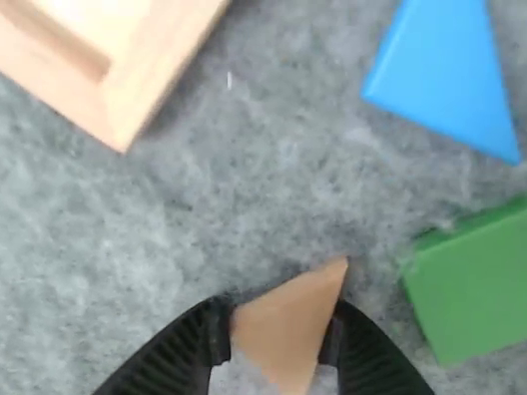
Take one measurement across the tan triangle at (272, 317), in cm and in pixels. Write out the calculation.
Actual size ≈ 2.2 cm
Opposite edges: (238, 307), (324, 334)
Apparent size = sqrt((324 - 238)^2 + (334 - 307)^2) = 90 px
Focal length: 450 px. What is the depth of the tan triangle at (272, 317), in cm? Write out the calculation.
Depth = focal length * actual size / apparent size = 450 * 2.2 / 90 = 11.0 cm
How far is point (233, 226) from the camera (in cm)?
10.8
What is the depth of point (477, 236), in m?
0.101
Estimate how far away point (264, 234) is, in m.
0.108
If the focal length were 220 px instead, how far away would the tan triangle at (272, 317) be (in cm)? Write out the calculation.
Depth = focal length * actual size / apparent size = 220 * 2.2 / 90 = 5.4 cm
